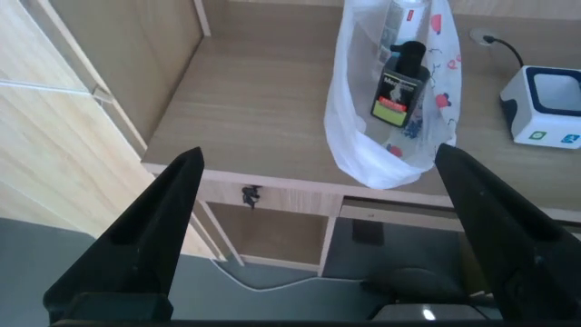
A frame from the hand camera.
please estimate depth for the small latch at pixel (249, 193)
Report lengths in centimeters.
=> Its depth is about 49.8 cm.
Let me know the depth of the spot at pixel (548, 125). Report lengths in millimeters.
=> Estimated at 435 mm.
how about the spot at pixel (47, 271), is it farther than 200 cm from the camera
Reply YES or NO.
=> NO
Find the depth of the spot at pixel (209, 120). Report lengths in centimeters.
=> Somewhere near 50.8 cm.
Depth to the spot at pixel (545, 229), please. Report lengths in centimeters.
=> Somewhere near 8.3 cm.
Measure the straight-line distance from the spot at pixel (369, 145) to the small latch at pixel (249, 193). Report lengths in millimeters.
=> Estimated: 224 mm.
